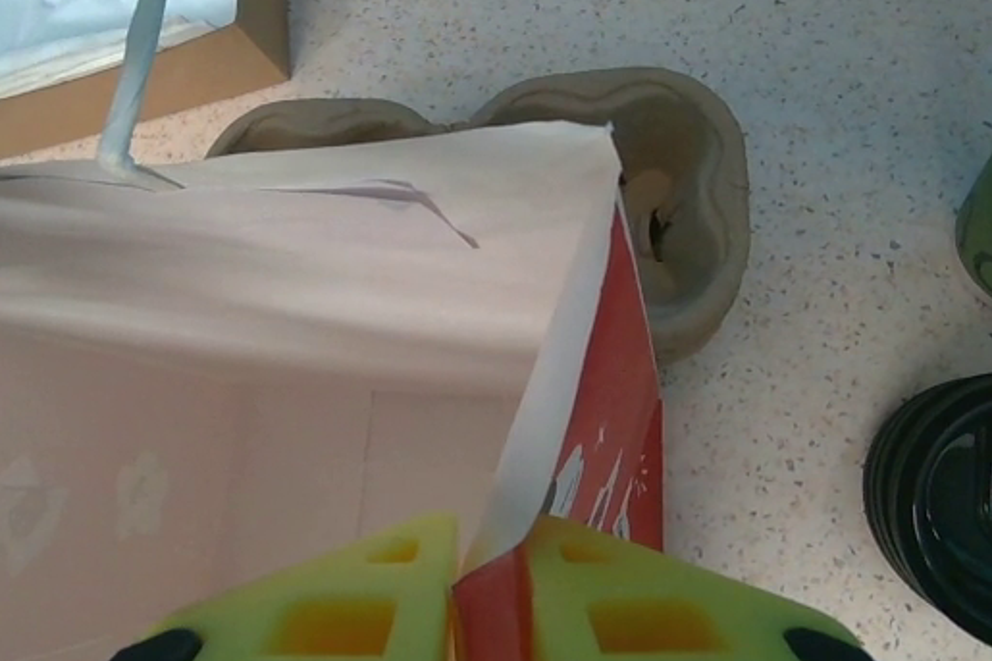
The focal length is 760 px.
The left/right displacement of the cardboard box at pixel column 237, row 58 relative to the tool tip is 13.1 centimetres left.
The remaining forward travel before the fingers are even with the cardboard box at pixel column 237, row 58 is 34.5 centimetres.
